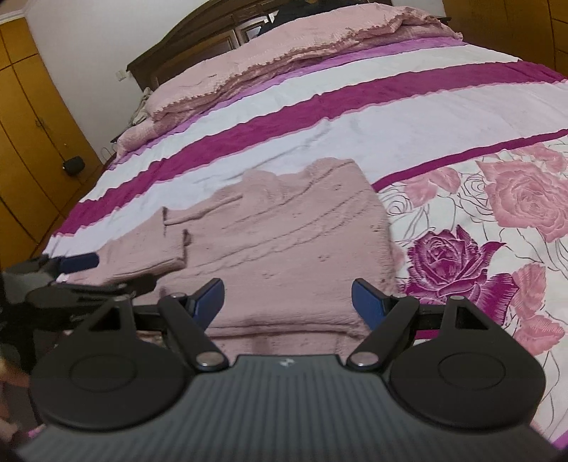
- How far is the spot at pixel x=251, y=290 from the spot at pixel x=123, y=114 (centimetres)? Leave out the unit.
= 253.6
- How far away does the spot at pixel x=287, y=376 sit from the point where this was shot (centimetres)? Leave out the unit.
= 5.0
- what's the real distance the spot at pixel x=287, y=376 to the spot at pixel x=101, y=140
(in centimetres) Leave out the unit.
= 292.8
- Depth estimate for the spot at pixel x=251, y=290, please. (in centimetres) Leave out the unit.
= 21.6
